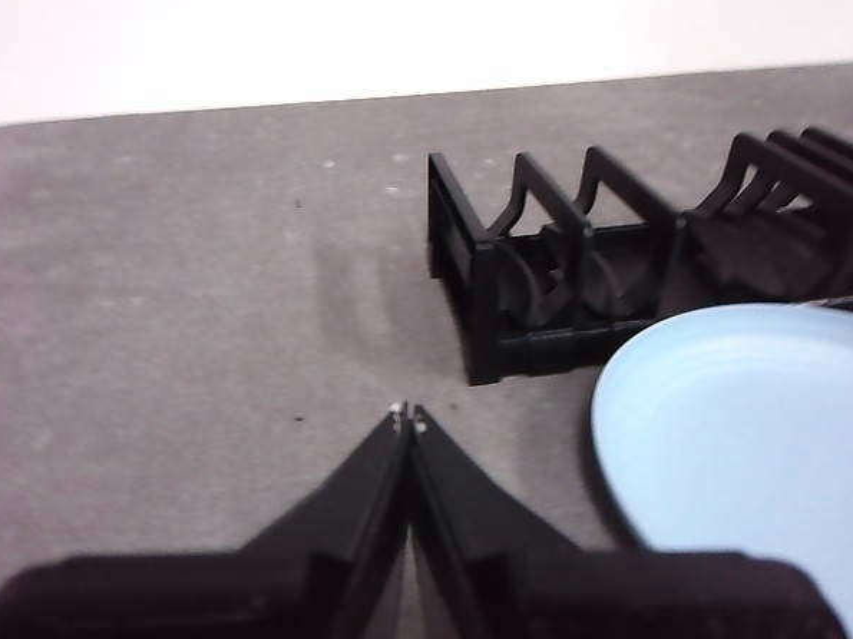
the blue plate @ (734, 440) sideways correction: right by 5.6 inches
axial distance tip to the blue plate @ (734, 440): 5.6 inches
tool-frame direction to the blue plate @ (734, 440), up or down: down
